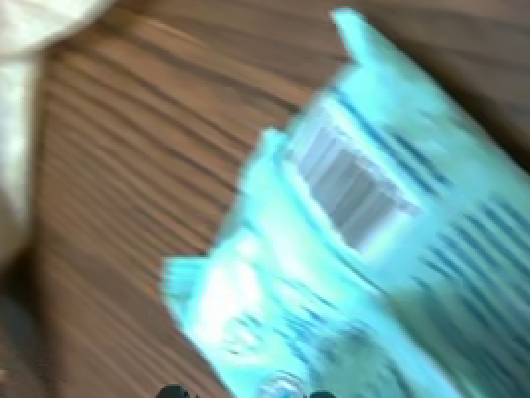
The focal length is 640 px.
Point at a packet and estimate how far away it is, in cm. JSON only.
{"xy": [402, 286], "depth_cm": 11.3}
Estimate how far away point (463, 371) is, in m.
0.108
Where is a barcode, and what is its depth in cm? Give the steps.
Location: (358, 199)
Edge pixels: (301, 127), (387, 233)
Size in the image = sqrt((387 - 301)**2 + (233 - 127)**2) = 136 px
True size ~ 2.7 cm
Depth = focal length * true size / size in the image = 640 * 2.7 / 136 = 12.7 cm
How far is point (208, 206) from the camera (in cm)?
16.1
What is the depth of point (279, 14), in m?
0.141
